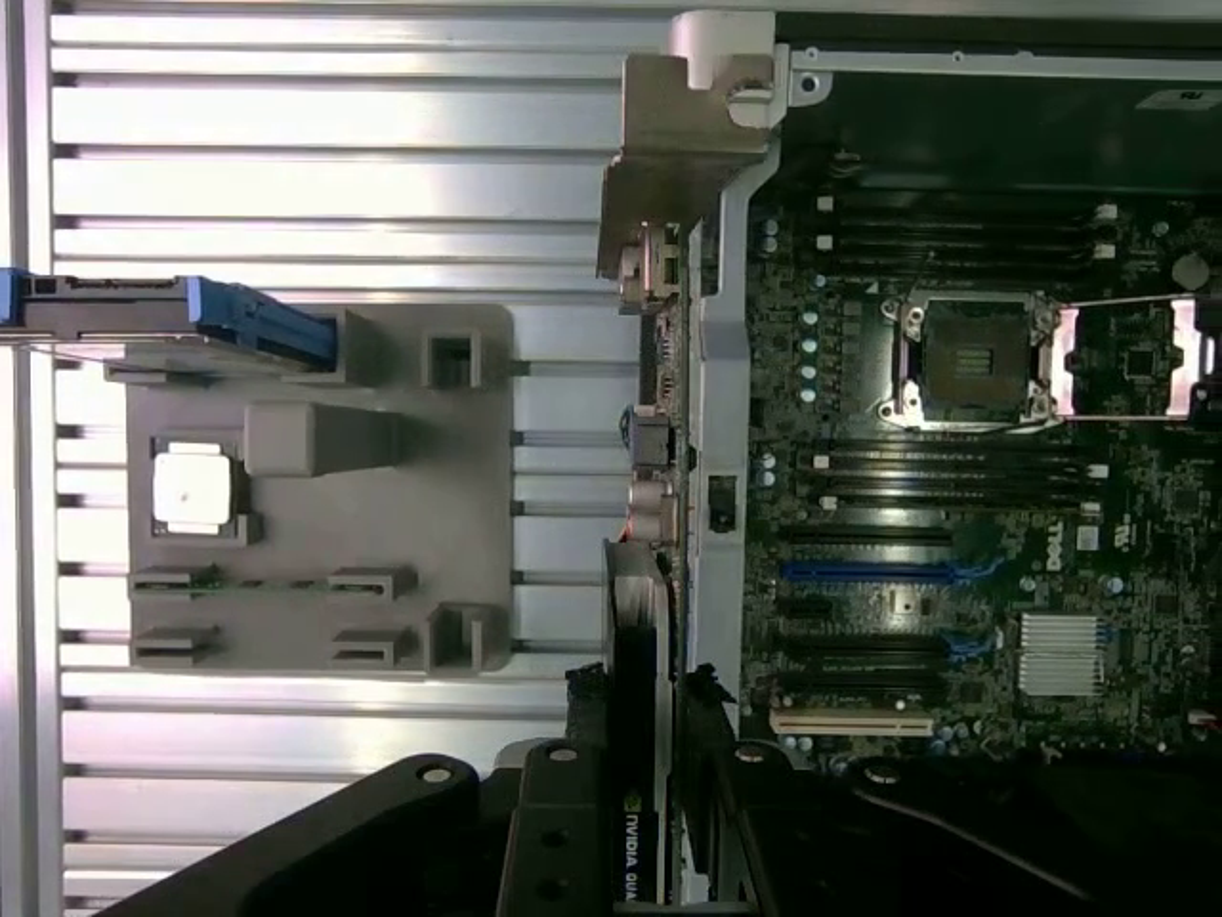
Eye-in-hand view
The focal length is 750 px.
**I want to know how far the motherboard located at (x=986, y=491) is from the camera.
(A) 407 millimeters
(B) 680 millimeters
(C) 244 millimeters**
(A) 407 millimeters

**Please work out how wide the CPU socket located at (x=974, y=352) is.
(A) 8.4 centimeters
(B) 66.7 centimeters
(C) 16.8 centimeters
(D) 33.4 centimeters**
(A) 8.4 centimeters

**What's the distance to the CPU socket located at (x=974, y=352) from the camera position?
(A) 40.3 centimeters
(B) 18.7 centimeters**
(A) 40.3 centimeters

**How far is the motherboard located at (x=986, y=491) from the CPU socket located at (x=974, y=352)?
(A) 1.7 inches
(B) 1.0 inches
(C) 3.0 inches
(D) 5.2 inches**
(C) 3.0 inches

